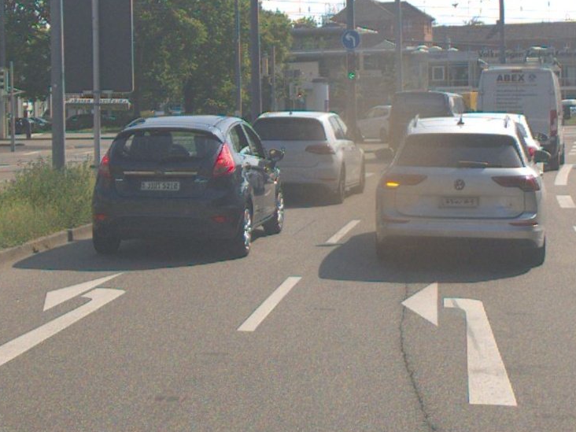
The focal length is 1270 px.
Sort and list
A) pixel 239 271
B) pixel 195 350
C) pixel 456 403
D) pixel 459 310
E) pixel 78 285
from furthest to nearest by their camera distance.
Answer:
1. pixel 239 271
2. pixel 78 285
3. pixel 459 310
4. pixel 195 350
5. pixel 456 403

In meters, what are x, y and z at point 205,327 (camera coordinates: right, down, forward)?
(-0.59, 0.76, 9.20)

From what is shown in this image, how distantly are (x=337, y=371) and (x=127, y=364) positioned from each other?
1.28 metres

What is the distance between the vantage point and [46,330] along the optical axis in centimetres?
891

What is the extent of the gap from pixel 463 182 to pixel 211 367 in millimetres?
5050

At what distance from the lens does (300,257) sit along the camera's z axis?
13.4 meters

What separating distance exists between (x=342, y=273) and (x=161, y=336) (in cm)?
364

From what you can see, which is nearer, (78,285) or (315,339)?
(315,339)

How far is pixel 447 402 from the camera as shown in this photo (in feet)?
22.6

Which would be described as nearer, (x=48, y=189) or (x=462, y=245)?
(x=462, y=245)

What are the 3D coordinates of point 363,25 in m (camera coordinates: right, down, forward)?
(2.41, -5.73, 40.00)

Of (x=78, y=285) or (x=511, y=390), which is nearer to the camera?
(x=511, y=390)

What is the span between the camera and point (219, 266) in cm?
1266

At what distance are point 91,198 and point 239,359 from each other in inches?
312

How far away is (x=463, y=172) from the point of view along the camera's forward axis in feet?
40.3

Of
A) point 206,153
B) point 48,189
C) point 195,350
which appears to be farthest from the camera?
point 48,189

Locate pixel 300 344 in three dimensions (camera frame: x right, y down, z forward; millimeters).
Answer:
(79, 801, 8480)

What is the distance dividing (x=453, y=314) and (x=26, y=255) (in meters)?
5.27

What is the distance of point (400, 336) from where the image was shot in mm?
8865

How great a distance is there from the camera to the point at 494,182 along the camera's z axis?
12.2 m

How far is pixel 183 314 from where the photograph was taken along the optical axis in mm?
9730

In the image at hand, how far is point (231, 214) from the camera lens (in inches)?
506

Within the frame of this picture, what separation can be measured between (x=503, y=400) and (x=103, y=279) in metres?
5.28
